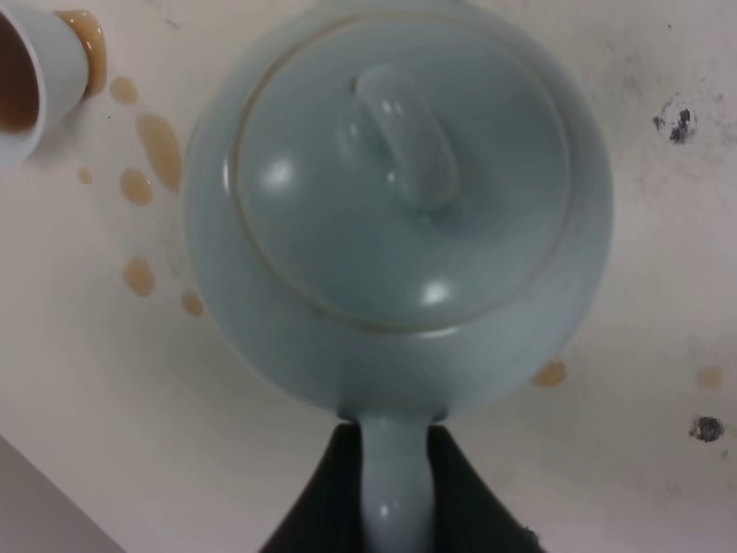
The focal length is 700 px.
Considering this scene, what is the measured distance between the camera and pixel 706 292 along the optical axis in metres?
0.211

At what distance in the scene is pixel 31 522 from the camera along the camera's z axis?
393mm

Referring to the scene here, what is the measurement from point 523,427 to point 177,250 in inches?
5.82

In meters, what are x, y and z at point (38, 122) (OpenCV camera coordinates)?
(-0.104, -0.048, 0.224)

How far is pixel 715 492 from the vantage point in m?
0.237

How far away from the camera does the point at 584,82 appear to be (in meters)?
0.198

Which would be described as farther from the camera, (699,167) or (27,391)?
(27,391)

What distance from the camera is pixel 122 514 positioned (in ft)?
1.187

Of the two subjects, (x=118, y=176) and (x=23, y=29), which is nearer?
(x=23, y=29)

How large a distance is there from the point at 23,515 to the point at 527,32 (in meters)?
0.367

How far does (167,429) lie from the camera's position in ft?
1.058

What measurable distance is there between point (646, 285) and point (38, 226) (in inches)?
9.42

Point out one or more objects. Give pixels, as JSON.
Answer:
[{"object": "blue porcelain teapot", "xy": [403, 220]}]

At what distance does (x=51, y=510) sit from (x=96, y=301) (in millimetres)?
150

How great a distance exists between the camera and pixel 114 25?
24.5 centimetres

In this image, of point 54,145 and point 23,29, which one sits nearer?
point 23,29

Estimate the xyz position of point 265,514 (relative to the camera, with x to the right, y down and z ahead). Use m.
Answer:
(-0.047, 0.110, 0.323)

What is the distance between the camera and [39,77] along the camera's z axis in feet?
0.714
